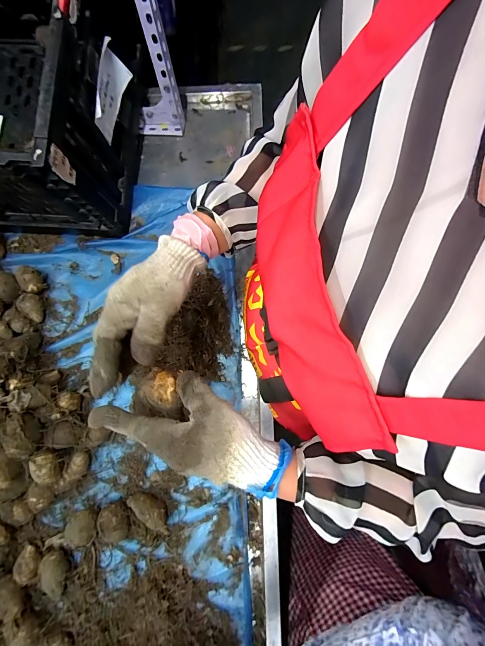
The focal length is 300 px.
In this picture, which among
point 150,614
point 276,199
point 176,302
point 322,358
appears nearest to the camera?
point 322,358

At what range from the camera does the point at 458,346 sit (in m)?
0.157

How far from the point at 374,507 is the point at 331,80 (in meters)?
0.334

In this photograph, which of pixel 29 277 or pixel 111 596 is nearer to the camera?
pixel 111 596

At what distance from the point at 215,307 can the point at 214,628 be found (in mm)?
446

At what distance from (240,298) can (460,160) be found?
1.275 feet

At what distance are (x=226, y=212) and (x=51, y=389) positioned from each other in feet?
1.212

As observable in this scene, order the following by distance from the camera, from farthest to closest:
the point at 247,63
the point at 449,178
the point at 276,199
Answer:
the point at 247,63 → the point at 276,199 → the point at 449,178

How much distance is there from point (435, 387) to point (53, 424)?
482mm

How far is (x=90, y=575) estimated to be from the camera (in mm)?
422

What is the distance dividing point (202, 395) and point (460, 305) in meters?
0.224

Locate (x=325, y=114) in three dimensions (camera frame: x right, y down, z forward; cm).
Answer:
(5.3, -13.4, 19.5)

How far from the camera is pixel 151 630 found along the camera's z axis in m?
0.398

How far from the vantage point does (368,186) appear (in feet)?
0.585

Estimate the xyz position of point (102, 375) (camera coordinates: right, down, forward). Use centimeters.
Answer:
(-13.8, 5.2, 29.8)

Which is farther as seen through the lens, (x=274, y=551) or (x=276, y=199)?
(x=274, y=551)

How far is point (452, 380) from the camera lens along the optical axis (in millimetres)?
161

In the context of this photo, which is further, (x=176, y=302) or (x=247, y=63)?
(x=247, y=63)

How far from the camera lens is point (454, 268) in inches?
6.05

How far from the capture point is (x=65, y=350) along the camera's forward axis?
503 mm

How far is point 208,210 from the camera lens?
0.329 metres

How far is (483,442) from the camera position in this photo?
155 mm

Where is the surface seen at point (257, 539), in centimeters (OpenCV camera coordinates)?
(2.1, 30.9, 43.1)
